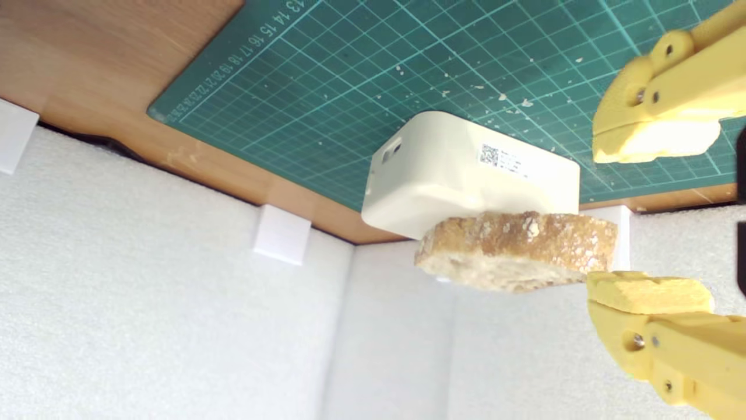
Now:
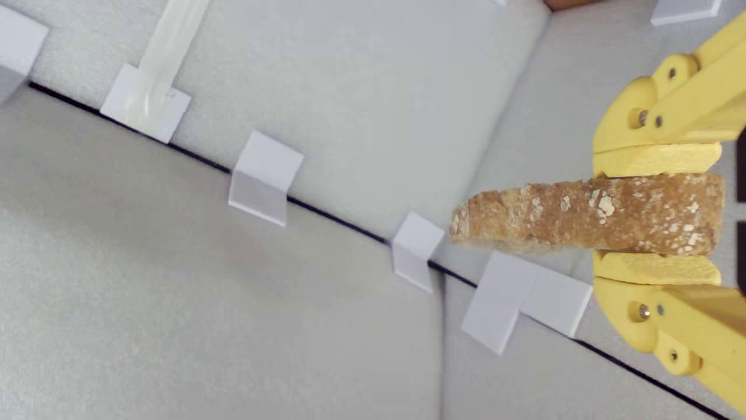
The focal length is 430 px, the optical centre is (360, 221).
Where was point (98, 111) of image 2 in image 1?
out of view
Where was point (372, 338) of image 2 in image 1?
out of view
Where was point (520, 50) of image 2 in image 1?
[339, 292]
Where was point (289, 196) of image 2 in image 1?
out of view
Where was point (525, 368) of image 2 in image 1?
out of view
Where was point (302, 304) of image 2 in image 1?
out of view
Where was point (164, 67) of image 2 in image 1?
out of view
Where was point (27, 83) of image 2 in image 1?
out of view
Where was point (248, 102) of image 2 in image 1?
out of view
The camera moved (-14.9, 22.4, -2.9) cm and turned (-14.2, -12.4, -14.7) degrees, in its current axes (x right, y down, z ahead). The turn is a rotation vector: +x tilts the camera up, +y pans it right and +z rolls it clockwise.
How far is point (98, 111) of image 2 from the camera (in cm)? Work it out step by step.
Match in image 1: out of view, so can't triangulate
Estimated depth ≈ 46.8 cm
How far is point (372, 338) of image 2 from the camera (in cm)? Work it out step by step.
Match in image 1: out of view, so can't triangulate
Estimated depth ≈ 51.6 cm
